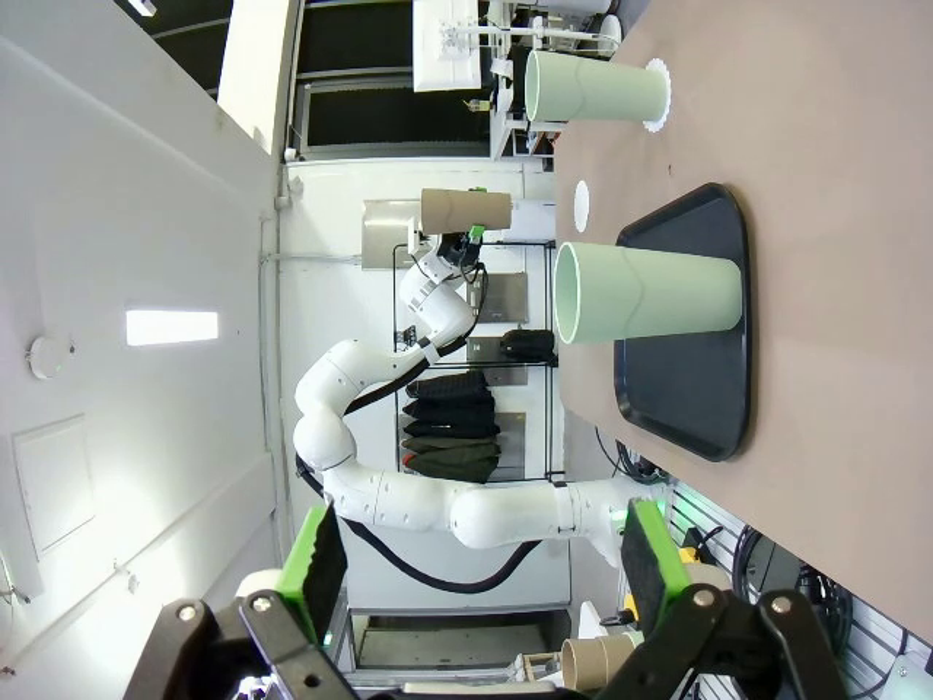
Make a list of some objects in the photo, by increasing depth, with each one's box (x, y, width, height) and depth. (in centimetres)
1. light green cup: [554, 242, 188, 102]; 39.7 cm
2. light green cup: [525, 51, 144, 71]; 51.0 cm
3. black tray: [614, 184, 138, 277]; 52.4 cm
4. brown cardboard roll: [561, 639, 45, 52]; 61.9 cm
5. brown cardboard roll: [421, 188, 91, 47]; 92.3 cm
6. white smoke detector: [26, 337, 45, 42]; 158.8 cm

